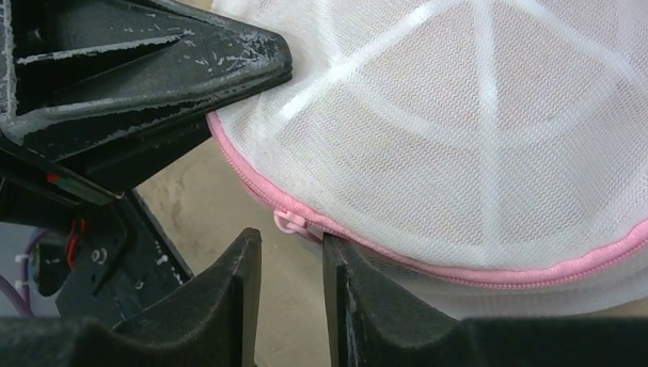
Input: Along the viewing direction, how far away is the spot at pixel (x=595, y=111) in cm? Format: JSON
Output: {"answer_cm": 11.9}
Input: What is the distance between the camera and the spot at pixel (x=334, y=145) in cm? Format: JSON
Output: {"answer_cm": 12.8}
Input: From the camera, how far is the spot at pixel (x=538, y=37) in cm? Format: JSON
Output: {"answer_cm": 12.2}
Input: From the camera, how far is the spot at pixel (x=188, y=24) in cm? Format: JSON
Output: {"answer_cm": 14.1}
